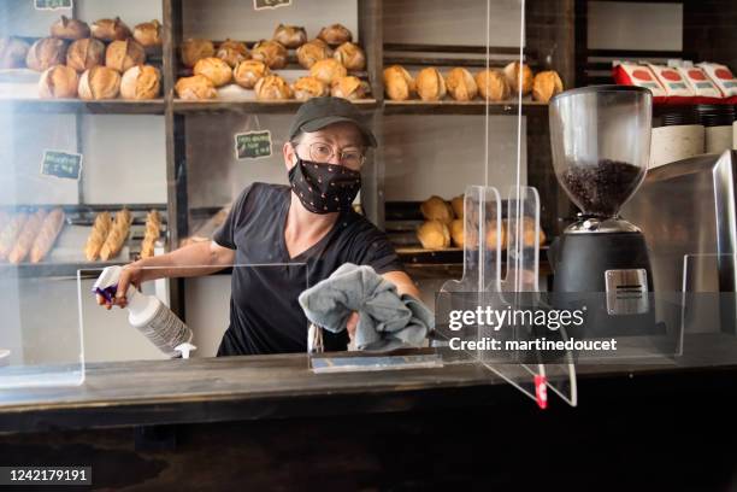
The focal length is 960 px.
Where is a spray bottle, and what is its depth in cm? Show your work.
Pixel: (148, 315)
Opposite edges: (100, 274), (189, 351)
Apparent span = √((189 − 100)² + (351 − 274)²) = 118 px
Real span ≈ 23.0 cm
Depth = focal length × real span / apparent span = 960 × 23.0 / 118 = 187.1 cm
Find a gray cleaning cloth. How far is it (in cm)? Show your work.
Pixel: (371, 309)
Opposite edges: (307, 290), (431, 329)
Apparent span = √((431 − 307)² + (329 − 290)²) = 130 px
Real span ≈ 24.8 cm
Depth = focal length × real span / apparent span = 960 × 24.8 / 130 = 183.1 cm
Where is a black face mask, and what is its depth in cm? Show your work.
Pixel: (324, 186)
Opposite edges: (289, 177), (357, 193)
Apparent span = √((357 − 289)² + (193 − 177)²) = 70 px
Real span ≈ 15.1 cm
Depth = focal length × real span / apparent span = 960 × 15.1 / 70 = 207.1 cm
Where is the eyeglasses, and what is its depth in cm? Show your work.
Pixel: (343, 154)
Opposite edges: (293, 144), (365, 159)
Apparent span = √((365 − 293)² + (159 − 144)²) = 74 px
Real span ≈ 16.4 cm
Depth = focal length × real span / apparent span = 960 × 16.4 / 74 = 212.8 cm
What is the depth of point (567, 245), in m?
1.935
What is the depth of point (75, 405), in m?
1.626
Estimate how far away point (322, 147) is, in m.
2.129
